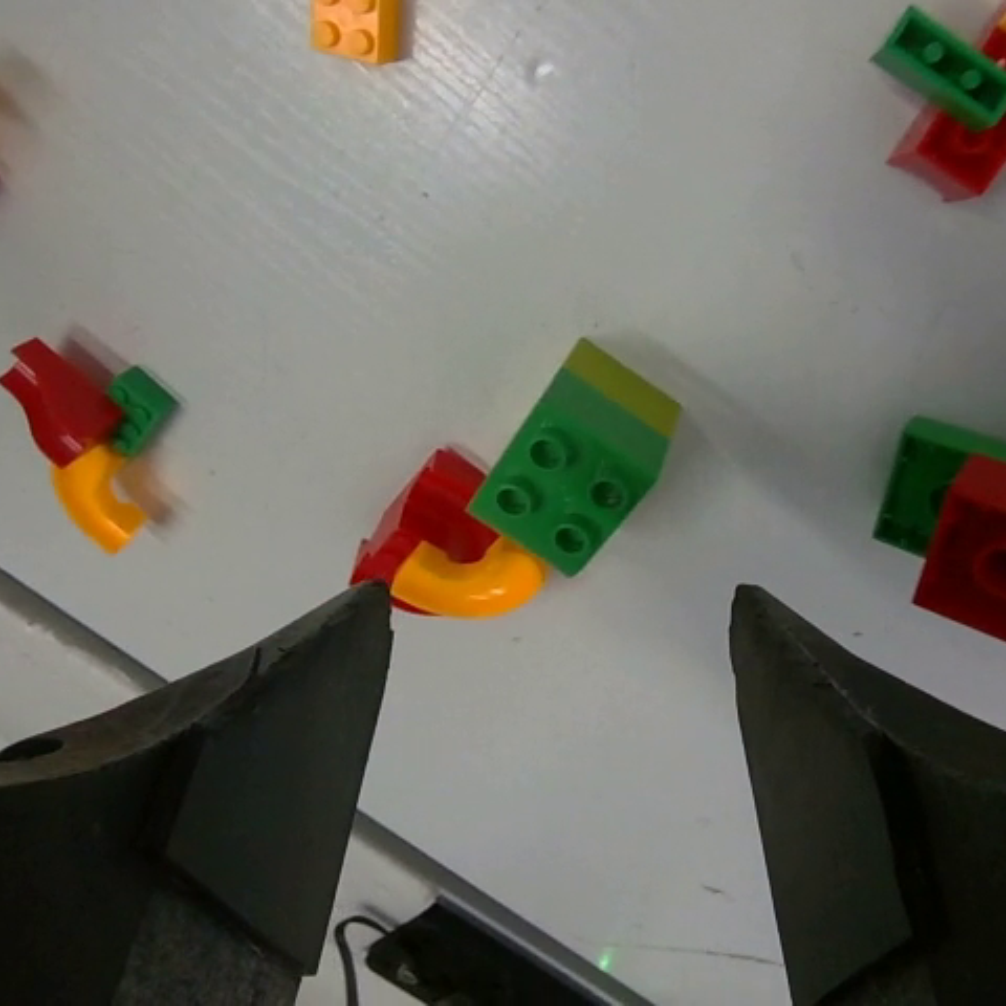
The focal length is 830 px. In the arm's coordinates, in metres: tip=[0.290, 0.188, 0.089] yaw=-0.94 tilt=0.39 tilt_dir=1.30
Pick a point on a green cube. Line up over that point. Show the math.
Green cube: at (575, 468)
Going straight down, the gripper lands at: (609, 485)
Error right in the image ≈ -0.008 m
Error up in the image ≈ 0.001 m
Image right, in the arm's axes = (cos(yaw), sin(yaw)) = (cos(-0.94), sin(-0.94)) = (0.590, -0.808)
Image up, in the arm's axes = (-sin(yaw), cos(yaw)) = (0.808, 0.590)
Move = error right · image right + error up · image up = -0.008 · (0.590, -0.808) + 0.001 · (0.808, 0.590) = (-0.004, 0.007) m
Goal = tip + move = (0.290, 0.188) + (-0.004, 0.007) = (0.286, 0.195) m
Length of the move = √((-0.004)² + 0.007²) = 0.008 m
Lined up before moving (within 0.02 m)? 0.008 < 0.02, so yes
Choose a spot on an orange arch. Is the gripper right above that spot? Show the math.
Orange arch: at (449, 569)
Going straight down, the gripper lands at: (609, 485)
Error right in the image ≈ -0.050 m
Error up in the image ≈ -0.046 m
Image right, in the arm's axes = (cos(yaw), sin(yaw)) = (cos(-0.94), sin(-0.94)) = (0.590, -0.808)
Image up, in the arm's axes = (-sin(yaw), cos(yaw)) = (0.808, 0.590)
Move = error right · image right + error up · image up = -0.050 · (0.590, -0.808) + (-0.046) · (0.808, 0.590) = (-0.067, 0.013) m
Goal = tip + move = (0.290, 0.188) + (-0.067, 0.013) = (0.223, 0.201) m
Length of the move = √((-0.067)² + 0.013²) = 0.068 m
Lined up (within 0.02 m)? 0.068 ≥ 0.02, so no
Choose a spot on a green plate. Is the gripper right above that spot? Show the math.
Green plate: at (914, 489)
Going straight down, the gripper lands at: (609, 485)
Error right in the image ≈ 0.068 m
Error up in the image ≈ -0.009 m
Image right, in the arm's axes = (cos(yaw), sin(yaw)) = (cos(-0.94), sin(-0.94)) = (0.590, -0.808)
Image up, in the arm's axes = (-sin(yaw), cos(yaw)) = (0.808, 0.590)
Move = error right · image right + error up · image up = 0.068 · (0.590, -0.808) + (-0.009) · (0.808, 0.590) = (0.033, -0.060) m
Goal = tip + move = (0.290, 0.188) + (0.033, -0.060) = (0.323, 0.128) m
Length of the move = √(0.033² + (-0.060)²) = 0.068 m
Lined up (within 0.02 m)? 0.068 ≥ 0.02, so no
